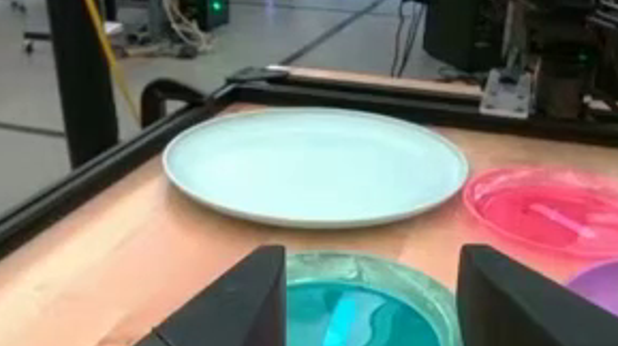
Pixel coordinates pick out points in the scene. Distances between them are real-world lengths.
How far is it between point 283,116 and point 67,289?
0.339 m

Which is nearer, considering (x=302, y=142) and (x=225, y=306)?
(x=225, y=306)

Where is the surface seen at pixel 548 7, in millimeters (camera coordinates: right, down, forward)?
(188, -130, 542)

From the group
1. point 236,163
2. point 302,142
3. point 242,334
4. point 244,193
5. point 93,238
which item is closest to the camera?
point 242,334

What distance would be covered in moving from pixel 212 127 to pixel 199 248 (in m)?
0.219

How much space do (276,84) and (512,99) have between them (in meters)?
0.278

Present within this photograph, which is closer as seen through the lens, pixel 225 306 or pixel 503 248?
pixel 225 306

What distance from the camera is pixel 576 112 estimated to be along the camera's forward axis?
73.1 centimetres

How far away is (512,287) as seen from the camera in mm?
88

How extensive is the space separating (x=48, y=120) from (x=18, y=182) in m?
0.747

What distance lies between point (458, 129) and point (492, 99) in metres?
0.064

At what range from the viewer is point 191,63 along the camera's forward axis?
171.34 inches

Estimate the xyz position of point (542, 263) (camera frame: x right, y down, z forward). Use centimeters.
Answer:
(16.4, 6.4, 48.6)

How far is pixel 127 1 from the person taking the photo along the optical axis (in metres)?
5.224

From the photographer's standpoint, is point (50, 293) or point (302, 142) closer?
point (50, 293)

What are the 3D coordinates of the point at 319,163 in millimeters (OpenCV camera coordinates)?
(10, -9, 639)

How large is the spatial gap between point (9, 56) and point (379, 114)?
4358 millimetres

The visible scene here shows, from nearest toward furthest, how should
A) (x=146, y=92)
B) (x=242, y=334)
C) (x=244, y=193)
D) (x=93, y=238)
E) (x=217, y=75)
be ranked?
(x=242, y=334) < (x=93, y=238) < (x=244, y=193) < (x=146, y=92) < (x=217, y=75)

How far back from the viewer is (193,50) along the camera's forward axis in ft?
15.418

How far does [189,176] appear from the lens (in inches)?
23.15

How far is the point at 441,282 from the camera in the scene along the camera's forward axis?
0.461m

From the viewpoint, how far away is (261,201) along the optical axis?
0.563m

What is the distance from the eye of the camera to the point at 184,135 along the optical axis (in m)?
0.657
